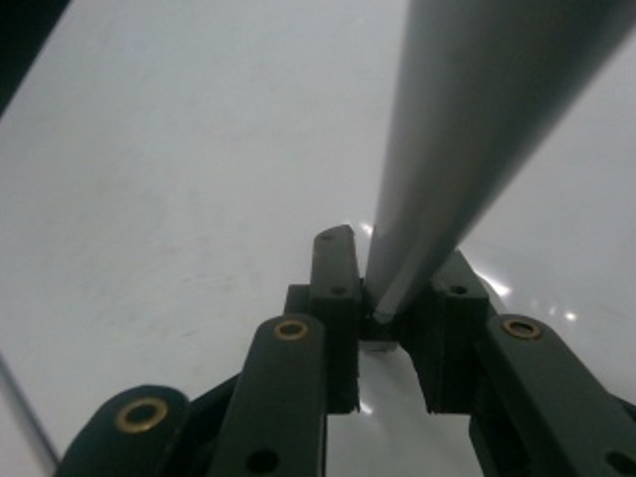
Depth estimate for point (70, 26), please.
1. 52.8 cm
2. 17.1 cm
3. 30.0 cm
3
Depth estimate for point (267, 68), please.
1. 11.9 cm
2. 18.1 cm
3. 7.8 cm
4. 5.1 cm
2
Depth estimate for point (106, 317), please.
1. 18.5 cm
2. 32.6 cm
1
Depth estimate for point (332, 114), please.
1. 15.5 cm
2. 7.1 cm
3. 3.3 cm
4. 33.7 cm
1
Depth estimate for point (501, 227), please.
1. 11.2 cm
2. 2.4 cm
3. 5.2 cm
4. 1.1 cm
1
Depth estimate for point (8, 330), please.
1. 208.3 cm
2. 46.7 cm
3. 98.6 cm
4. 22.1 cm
4
